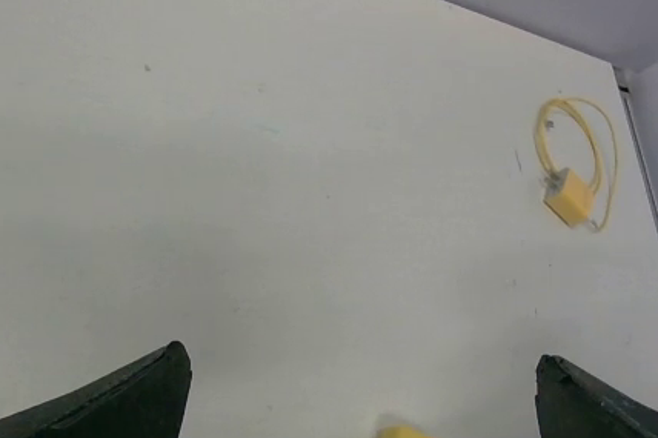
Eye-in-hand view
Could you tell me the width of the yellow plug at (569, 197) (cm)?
About 5.7 cm
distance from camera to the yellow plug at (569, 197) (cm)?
About 60.2 cm
